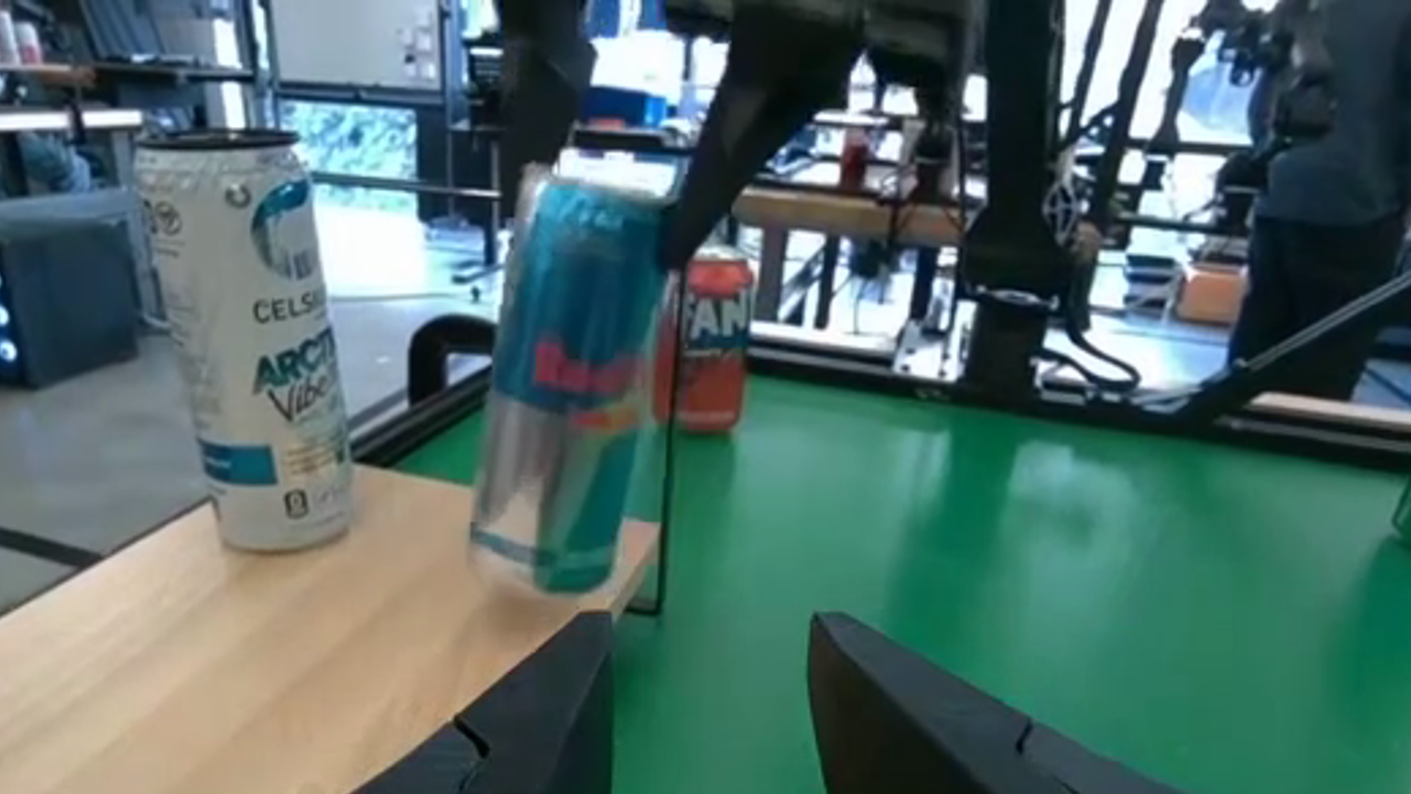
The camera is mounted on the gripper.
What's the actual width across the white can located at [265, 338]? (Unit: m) 0.056 metres
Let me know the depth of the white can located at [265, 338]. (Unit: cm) 32.4 centimetres
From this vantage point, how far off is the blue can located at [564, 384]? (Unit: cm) 28.3 centimetres
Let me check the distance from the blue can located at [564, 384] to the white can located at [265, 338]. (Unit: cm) 12.2 centimetres
